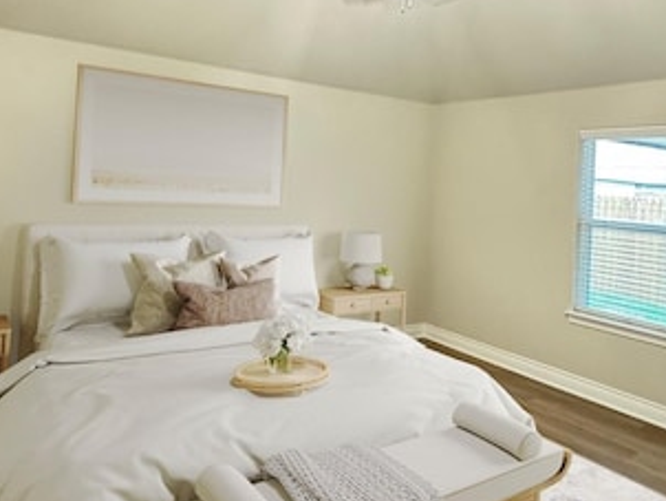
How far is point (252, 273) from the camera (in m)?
3.56
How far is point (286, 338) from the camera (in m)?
2.54
